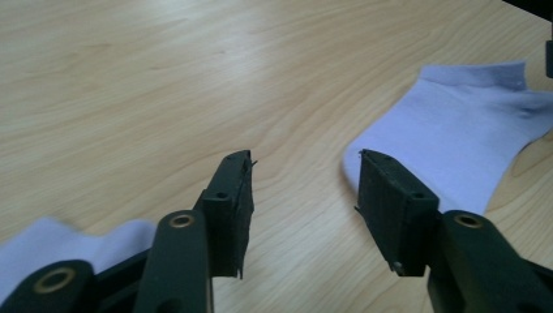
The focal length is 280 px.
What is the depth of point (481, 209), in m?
0.162
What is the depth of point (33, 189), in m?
0.157
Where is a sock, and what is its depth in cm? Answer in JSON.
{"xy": [455, 131], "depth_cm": 19.5}
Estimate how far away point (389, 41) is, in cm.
25.8
